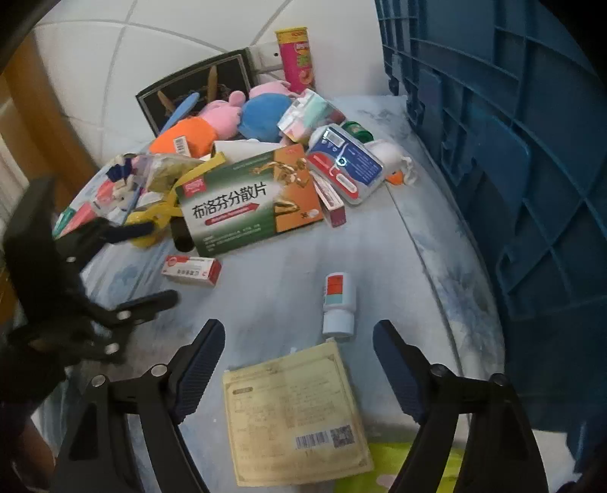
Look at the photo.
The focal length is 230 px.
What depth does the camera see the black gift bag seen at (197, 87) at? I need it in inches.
about 14.9 inches
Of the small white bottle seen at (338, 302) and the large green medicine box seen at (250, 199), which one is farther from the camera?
the large green medicine box
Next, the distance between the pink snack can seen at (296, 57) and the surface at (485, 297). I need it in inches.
about 20.6 inches
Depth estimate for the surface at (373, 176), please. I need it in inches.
about 8.7 inches
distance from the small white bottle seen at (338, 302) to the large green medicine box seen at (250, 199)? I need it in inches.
about 5.2 inches
